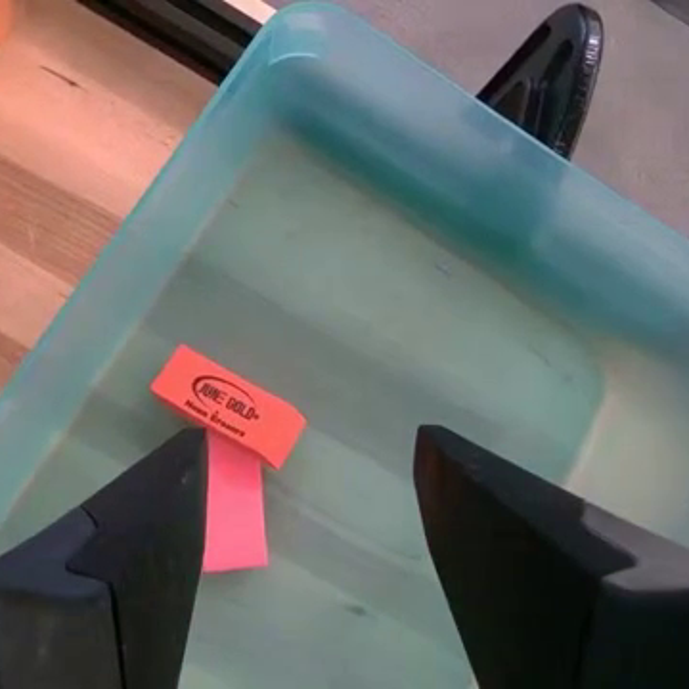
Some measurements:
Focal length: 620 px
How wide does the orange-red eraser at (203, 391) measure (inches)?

approximately 0.8 inches

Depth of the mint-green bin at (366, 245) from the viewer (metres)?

approximately 0.237 metres

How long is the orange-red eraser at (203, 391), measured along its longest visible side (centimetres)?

approximately 5.0 centimetres

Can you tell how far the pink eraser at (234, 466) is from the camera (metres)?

approximately 0.208 metres

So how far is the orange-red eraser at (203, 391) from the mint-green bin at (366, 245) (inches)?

approximately 3.4 inches

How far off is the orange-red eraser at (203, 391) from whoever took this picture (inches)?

approximately 8.1 inches

